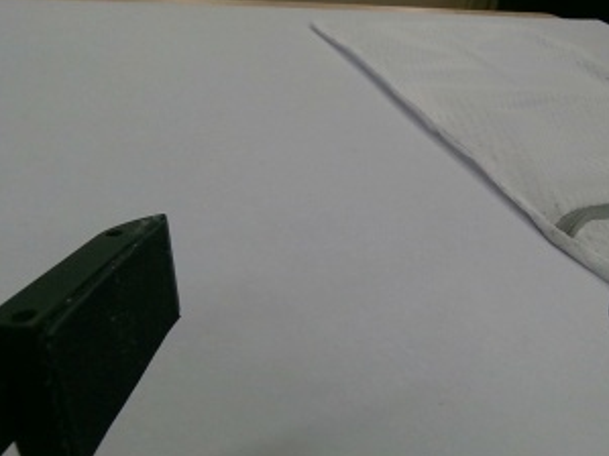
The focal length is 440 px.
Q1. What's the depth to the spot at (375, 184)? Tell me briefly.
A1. Somewhere near 9.9 inches.

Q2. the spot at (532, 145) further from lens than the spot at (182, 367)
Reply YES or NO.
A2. YES.

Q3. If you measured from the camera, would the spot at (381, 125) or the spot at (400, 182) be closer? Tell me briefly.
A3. Going with the spot at (400, 182).

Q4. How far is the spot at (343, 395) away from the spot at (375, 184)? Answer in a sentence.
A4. The distance is about 5.1 inches.

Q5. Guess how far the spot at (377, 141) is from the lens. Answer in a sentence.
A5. It's 11.3 inches away.

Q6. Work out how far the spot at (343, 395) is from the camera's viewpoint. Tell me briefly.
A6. 6.2 inches.

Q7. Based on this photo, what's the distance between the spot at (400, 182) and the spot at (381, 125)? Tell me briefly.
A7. ~2.5 inches

